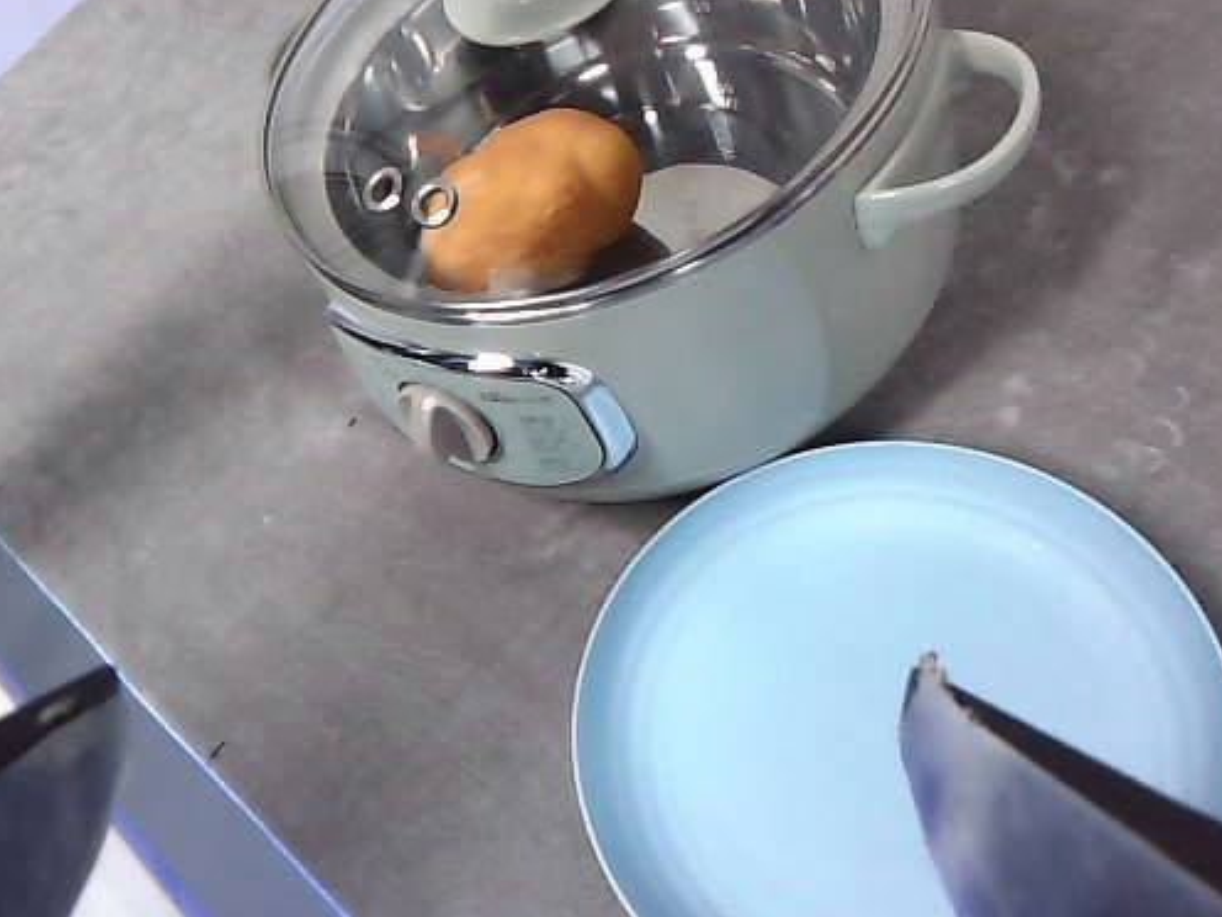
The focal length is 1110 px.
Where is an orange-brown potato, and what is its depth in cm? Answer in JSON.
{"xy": [553, 183], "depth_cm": 40.9}
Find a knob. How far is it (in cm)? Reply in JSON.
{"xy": [447, 425], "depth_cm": 38.8}
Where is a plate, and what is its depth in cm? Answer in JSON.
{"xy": [755, 831], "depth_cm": 36.9}
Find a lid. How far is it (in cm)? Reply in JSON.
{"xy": [737, 30], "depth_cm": 45.1}
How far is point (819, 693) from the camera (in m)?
0.385
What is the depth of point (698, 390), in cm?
36.9
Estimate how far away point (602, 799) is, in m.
0.382
